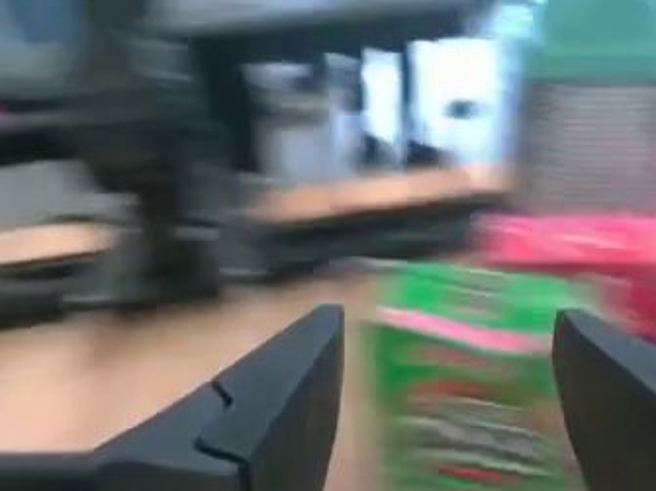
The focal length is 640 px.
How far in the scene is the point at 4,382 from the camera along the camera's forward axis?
1.388 ft

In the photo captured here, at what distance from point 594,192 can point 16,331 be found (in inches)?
15.67

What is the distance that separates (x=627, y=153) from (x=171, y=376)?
291 millimetres

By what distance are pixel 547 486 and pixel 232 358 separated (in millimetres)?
237

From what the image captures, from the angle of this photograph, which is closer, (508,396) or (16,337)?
(508,396)

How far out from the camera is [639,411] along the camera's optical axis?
73mm

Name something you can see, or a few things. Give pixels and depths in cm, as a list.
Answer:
- packets (455, 394): 21.3 cm

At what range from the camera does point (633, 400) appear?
0.242ft

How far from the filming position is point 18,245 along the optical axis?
0.571 m

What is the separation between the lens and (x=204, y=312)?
46.4 cm

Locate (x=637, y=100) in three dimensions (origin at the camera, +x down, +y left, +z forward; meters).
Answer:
(-0.065, -0.140, 0.271)

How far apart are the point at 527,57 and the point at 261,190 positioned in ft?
1.128

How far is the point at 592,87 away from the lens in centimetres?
27.4

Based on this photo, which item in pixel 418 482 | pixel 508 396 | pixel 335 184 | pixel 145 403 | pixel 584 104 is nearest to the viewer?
pixel 508 396

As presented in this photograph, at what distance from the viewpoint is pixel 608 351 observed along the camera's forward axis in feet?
0.271

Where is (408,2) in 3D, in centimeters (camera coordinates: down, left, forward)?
(-31.7, -10.6, 81.2)

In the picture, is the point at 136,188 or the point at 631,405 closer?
the point at 631,405

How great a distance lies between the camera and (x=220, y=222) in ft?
1.623
